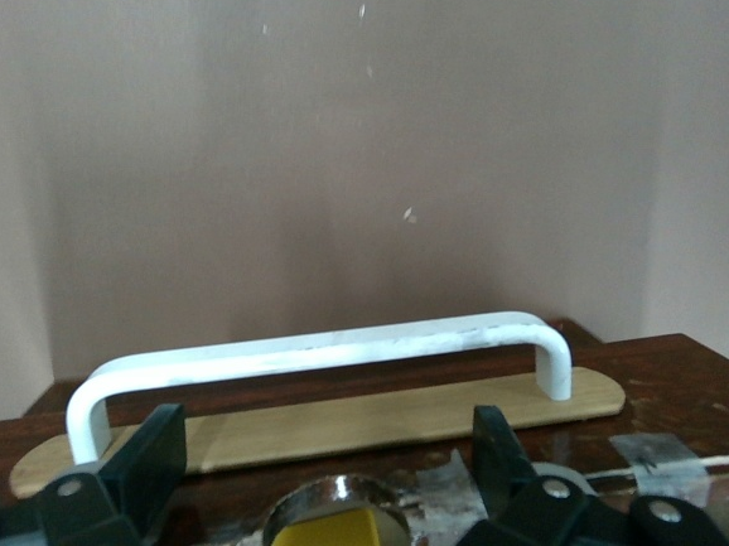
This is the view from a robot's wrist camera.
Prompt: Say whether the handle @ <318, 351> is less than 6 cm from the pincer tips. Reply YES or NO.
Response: YES

